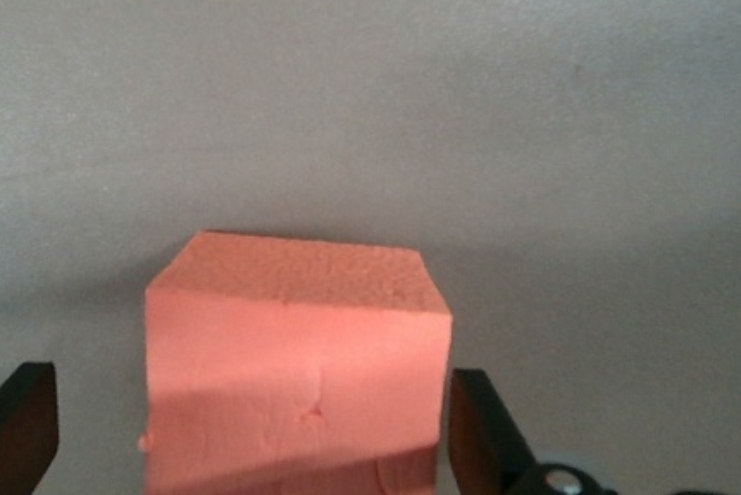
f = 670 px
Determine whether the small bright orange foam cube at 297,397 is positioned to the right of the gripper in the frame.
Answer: yes
